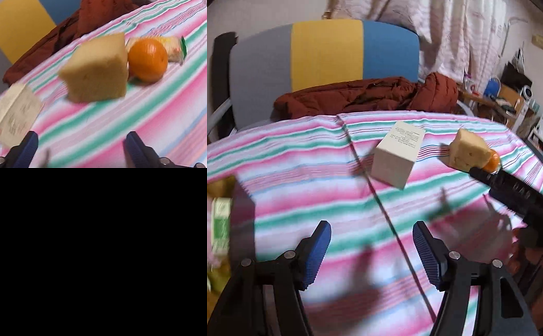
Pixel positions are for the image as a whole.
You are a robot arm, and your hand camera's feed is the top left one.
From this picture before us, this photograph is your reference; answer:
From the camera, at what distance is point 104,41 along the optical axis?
0.552 ft

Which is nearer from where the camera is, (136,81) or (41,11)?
(136,81)

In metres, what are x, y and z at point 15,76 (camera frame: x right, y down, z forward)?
(-0.453, -0.048, 0.606)

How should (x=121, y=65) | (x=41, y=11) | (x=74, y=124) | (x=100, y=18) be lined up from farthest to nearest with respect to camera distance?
(x=41, y=11), (x=100, y=18), (x=74, y=124), (x=121, y=65)

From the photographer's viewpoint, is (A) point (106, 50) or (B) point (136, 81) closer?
(A) point (106, 50)

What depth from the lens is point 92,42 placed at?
7.06 inches

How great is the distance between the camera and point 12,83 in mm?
583

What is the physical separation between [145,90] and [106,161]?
9.3 cm

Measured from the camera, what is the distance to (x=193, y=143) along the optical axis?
0.097 metres

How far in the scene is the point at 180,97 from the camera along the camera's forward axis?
13.6 cm

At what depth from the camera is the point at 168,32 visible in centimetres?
23.0

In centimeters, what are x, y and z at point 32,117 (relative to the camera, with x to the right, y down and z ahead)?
(-10.6, 5.0, 18.3)

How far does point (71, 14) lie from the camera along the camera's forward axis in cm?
73.9

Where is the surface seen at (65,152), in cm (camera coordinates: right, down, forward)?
(-4.0, 7.6, 13.4)

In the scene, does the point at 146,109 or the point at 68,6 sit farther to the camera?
the point at 68,6

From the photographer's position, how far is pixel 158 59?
14.4 centimetres

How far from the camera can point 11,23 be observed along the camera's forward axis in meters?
0.631

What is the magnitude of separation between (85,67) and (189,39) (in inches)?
7.43

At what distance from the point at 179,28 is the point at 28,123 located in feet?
1.059

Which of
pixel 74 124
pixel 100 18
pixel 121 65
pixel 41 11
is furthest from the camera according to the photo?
pixel 41 11

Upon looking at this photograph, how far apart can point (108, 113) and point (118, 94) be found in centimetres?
2.5

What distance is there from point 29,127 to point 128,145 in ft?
0.485

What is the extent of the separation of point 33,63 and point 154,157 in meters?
0.743
